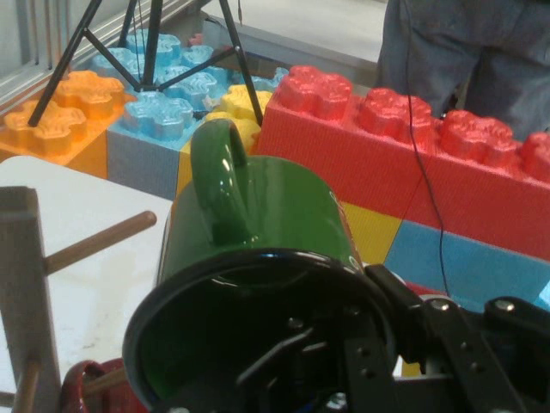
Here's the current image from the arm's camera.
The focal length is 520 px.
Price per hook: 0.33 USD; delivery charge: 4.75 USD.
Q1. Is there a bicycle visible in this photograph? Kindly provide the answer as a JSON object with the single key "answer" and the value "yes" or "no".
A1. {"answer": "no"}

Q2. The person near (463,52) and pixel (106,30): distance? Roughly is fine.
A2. 831 mm

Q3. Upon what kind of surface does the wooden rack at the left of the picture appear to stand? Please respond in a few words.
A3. A white tabletop

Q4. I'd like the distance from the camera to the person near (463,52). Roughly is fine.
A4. 1173 mm

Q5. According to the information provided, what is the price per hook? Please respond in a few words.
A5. 0.33 USD

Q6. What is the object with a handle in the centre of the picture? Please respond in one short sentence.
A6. It is a green mug with a dark rim.

